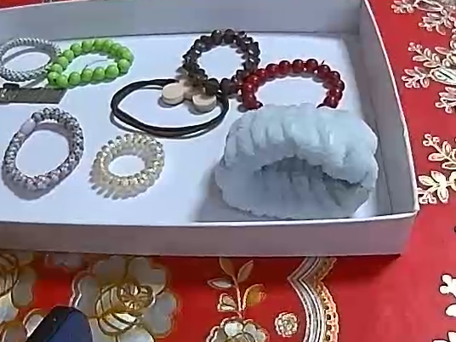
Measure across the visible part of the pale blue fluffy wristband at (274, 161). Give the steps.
True size ≈ 7.7 cm
Opposite edges: (218, 161), (377, 161)
Size in the image = 377 − 218 = 159 px
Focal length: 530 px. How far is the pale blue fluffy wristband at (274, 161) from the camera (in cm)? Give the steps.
Distance from the camera = focal length × true size / size in the image = 530 × 7.7 / 159 = 25.7 cm
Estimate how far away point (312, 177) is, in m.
0.262
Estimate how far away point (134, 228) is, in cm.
23.4
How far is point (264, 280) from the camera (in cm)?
25.2
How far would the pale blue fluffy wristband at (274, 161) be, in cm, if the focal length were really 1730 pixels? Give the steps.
Distance from the camera = focal length × true size / size in the image = 1730 × 7.7 / 159 = 83.8 cm
